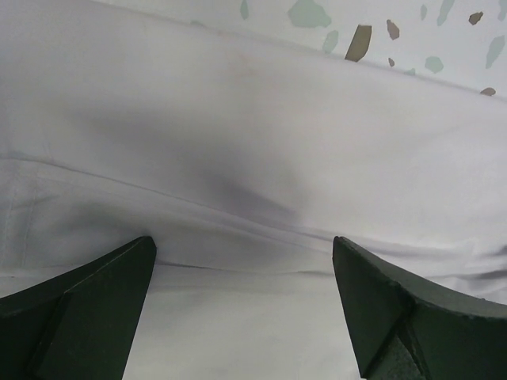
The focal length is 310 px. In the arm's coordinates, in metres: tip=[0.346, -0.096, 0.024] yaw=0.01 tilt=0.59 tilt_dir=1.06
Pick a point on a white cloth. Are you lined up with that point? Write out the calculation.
White cloth: pixel (245, 150)
Where the gripper would land: (233, 229)
Gap right in the picture ≈ 0.006 m
Gap up in the picture ≈ 0.042 m
Picture right, in the arm's axes = (cos(yaw), sin(yaw)) = (cos(0.01), sin(0.01)) = (1.000, 0.010)
Picture up, in the arm's axes = (-sin(yaw), cos(yaw)) = (-0.010, 1.000)
Move = gap right * picture right + gap up * picture up = 0.006 * (1.000, 0.010) + 0.042 * (-0.010, 1.000) = (0.006, 0.042) m
New position = tip + move = (0.346, -0.096) + (0.006, 0.042) = (0.352, -0.054) m
Length of the move = sqrt(0.006^2 + 0.042^2) = 0.042 m
Lined up (within 0.02 m)? 0.042 >= 0.02, so no
